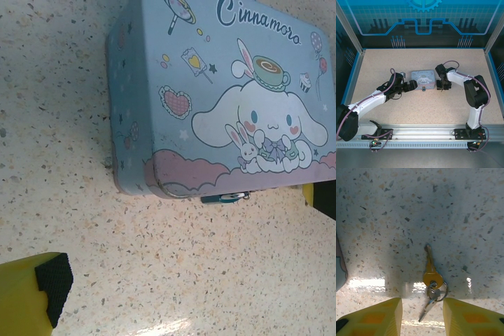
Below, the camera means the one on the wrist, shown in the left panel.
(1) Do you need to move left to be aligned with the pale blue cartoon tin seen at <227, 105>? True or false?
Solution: False
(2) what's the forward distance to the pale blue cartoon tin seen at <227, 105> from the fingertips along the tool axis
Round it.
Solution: 4 in
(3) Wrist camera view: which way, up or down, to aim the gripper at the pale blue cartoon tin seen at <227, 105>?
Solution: Up
